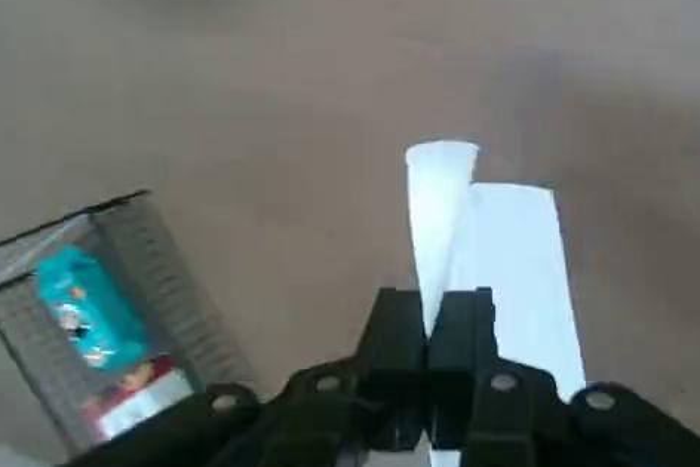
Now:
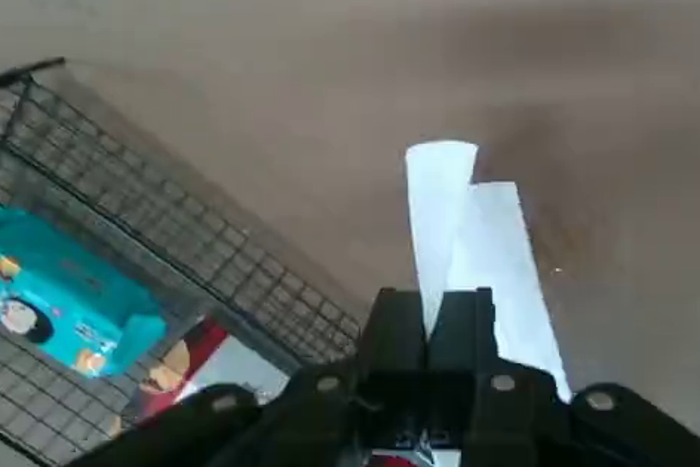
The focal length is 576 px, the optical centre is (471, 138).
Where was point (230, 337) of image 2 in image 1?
[173, 367]
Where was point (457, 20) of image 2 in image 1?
[342, 250]
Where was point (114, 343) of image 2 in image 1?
[113, 352]
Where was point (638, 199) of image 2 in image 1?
hidden
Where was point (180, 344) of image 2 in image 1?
[146, 364]
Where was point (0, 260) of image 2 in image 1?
[74, 288]
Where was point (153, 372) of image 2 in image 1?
[127, 376]
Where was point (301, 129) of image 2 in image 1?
[253, 272]
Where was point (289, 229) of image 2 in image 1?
[230, 320]
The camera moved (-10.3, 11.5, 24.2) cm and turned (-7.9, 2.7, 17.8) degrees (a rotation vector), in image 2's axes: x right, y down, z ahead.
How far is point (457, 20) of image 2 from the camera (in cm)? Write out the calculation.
Same point in image 1: (342, 250)
Lens distortion: small
With the camera's turn undone = (342, 250) rotated by (7.9, -2.7, -17.8) degrees = (345, 209)
Disparity in y = 209 − 20 = 189 px
Pixels from centre = 209 − 138 = 71 px
Depth = (focal length × move down − pixels from centre × move ahead) ÷ disparity = (576 × 11.5 − 71 × 24.2) ÷ 189 = (6624 − 1718.2) ÷ 189 = 4905.8 ÷ 189 = 26.0 cm
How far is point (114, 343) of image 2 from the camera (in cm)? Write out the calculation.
Same point in image 1: (113, 352)
Lens distortion: small
With the camera's turn undone = (113, 352) rotated by (7.9, -2.7, -17.8) degrees = (164, 370)
Disparity in x = 164 − 114 = 50 px
Pixels from centre = 164 − 471 = -307 px
Depth = (focal length × move right − pixels from centre × move ahead) ÷ disparity = (576 × (-10.3) − (-307) × 24.2) ÷ 50 = (-5932.8 − (-7429.4)) ÷ 50 = 1496.6 ÷ 50 = 29.9 cm
